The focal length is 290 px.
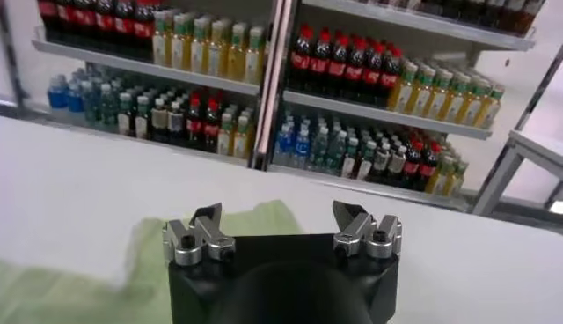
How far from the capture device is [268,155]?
1189 mm

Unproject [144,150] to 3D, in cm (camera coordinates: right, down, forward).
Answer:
(-19.7, -2.0, 40.9)

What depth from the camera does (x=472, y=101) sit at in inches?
44.99

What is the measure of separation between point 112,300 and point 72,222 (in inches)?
4.05

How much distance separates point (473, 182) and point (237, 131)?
1.079 m

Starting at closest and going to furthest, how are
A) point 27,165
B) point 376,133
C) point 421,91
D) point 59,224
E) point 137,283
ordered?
point 137,283, point 59,224, point 27,165, point 421,91, point 376,133

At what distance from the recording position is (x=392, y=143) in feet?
4.225

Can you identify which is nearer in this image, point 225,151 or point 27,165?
point 27,165

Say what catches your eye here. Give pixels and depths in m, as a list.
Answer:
- sleeve (255, 220): 0.327 m

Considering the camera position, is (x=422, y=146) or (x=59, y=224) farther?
(x=422, y=146)

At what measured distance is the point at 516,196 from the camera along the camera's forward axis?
201.6 cm

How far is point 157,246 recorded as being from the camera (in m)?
0.268

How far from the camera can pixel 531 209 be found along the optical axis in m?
2.007

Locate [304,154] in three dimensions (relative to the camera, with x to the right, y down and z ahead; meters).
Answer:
(0.085, -0.047, 1.256)

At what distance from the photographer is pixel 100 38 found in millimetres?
1121

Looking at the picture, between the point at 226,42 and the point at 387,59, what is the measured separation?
0.626m

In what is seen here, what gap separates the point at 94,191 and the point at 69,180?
1.34 inches

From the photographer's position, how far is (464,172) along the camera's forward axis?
4.132ft
